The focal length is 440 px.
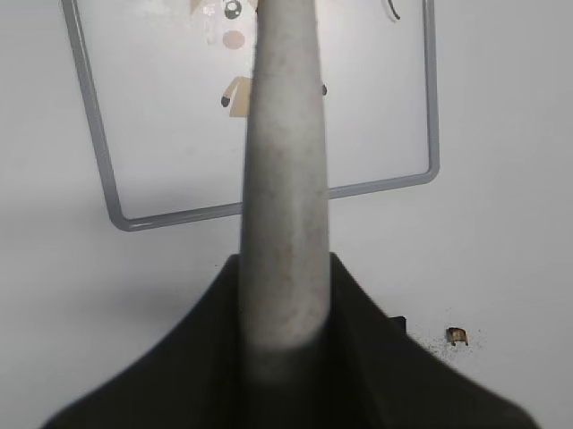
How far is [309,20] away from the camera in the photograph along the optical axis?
91 millimetres

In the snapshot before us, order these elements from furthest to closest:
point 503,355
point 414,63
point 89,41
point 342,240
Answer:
1. point 503,355
2. point 342,240
3. point 414,63
4. point 89,41

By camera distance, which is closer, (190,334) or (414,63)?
(190,334)

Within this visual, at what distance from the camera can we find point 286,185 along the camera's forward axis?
86mm

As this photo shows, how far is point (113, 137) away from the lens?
26.8 centimetres

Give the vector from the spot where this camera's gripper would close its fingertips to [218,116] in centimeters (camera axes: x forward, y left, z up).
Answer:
(15.3, 4.2, 7.6)

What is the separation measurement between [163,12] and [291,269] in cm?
22.2

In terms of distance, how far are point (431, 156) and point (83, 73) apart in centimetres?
22.7

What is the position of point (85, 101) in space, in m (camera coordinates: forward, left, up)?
(0.262, 0.120, 0.057)

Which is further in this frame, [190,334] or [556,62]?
[556,62]

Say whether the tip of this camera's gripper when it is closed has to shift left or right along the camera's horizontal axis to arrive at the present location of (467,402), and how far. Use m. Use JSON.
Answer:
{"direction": "right", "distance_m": 0.025}

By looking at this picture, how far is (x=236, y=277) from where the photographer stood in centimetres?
10.0

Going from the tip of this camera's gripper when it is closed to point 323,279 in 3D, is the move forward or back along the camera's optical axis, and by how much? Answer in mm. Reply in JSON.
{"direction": "back", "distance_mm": 30}

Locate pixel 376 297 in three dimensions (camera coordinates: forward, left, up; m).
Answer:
(0.328, -0.066, -0.074)

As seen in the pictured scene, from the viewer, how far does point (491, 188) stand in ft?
1.055

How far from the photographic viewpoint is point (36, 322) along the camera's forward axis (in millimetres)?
291

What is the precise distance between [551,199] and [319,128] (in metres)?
0.307

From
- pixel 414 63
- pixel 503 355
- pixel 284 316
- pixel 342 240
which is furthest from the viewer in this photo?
pixel 503 355

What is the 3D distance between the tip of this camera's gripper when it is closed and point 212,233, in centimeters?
18.3

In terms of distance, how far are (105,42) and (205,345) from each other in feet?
0.765

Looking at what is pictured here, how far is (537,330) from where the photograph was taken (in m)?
0.357

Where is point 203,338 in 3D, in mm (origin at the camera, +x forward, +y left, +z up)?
(78, 15, -25)

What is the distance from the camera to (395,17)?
0.911 ft

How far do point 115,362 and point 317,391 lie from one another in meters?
0.263

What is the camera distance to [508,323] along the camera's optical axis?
352 mm

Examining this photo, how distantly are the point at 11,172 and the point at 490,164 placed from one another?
1.036 ft

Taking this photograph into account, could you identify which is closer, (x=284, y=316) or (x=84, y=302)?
(x=284, y=316)
